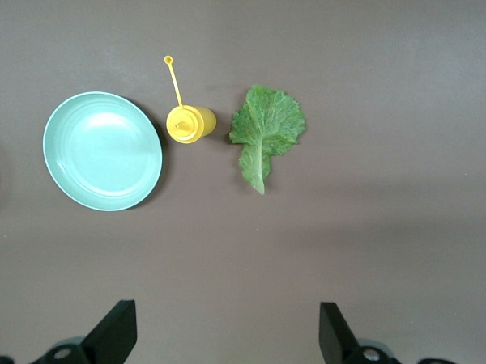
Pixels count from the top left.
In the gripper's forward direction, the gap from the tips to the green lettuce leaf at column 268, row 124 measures 36.5 cm.
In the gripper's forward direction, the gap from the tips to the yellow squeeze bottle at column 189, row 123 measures 23.6 cm.
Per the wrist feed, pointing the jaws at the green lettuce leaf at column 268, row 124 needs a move up.
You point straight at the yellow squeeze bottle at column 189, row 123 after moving 6.3 cm left and 12.2 cm up.
